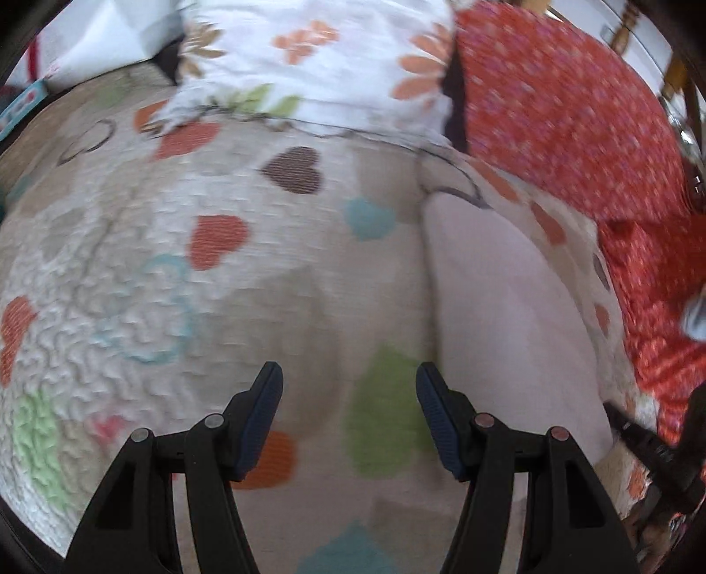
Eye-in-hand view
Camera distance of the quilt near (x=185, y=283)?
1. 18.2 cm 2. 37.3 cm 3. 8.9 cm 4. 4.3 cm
1. 18.2 cm
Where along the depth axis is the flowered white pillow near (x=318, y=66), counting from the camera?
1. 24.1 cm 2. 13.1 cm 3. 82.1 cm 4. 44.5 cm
1. 24.1 cm
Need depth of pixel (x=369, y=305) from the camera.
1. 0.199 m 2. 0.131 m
1. 0.199 m
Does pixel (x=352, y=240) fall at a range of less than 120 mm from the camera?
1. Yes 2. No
2. No
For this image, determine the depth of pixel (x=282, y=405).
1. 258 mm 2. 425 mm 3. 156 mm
3. 156 mm
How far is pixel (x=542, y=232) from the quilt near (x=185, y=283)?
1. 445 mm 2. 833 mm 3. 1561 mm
1. 445 mm
